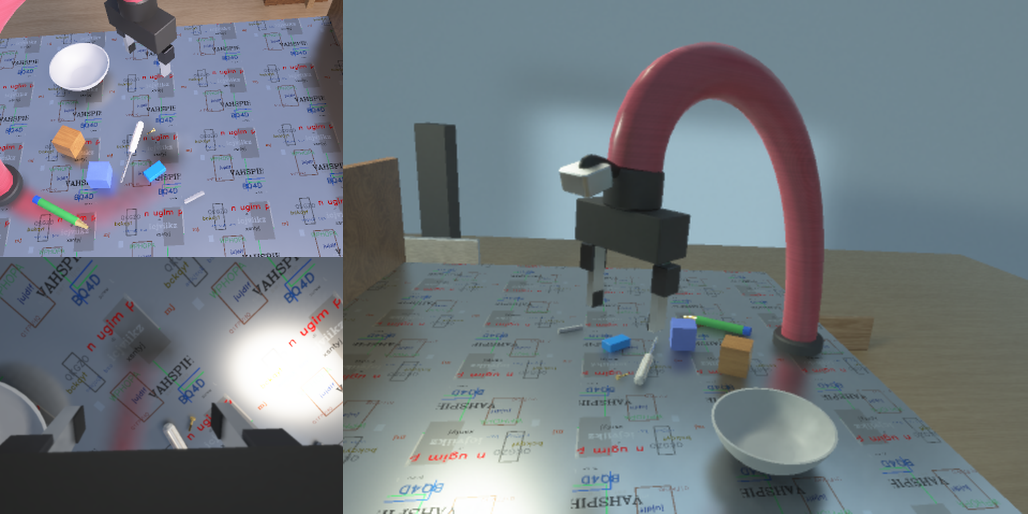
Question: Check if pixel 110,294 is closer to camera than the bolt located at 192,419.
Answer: Yes.

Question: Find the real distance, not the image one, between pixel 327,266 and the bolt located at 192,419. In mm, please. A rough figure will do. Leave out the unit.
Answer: 238

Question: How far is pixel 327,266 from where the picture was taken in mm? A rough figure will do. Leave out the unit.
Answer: 290

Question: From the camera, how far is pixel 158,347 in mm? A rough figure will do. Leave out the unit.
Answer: 292

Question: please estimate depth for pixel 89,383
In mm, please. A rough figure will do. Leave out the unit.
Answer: 294

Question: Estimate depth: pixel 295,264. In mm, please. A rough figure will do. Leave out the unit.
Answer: 285

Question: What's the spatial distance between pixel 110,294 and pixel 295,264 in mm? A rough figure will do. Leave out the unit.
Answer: 213

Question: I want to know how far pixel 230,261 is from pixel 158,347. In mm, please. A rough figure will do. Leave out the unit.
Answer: 125

